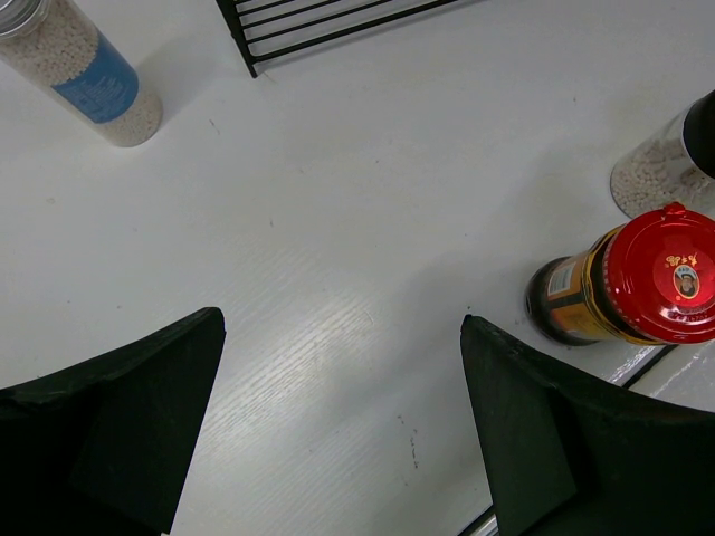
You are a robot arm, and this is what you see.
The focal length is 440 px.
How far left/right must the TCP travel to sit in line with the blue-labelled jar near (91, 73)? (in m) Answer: Something like 0.18 meters left.
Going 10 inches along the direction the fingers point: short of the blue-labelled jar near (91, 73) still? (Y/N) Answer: N
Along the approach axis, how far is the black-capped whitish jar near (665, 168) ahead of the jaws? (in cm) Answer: 16 centimeters from the fingertips.
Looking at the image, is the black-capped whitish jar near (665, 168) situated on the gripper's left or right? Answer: Pretty sure it's right.
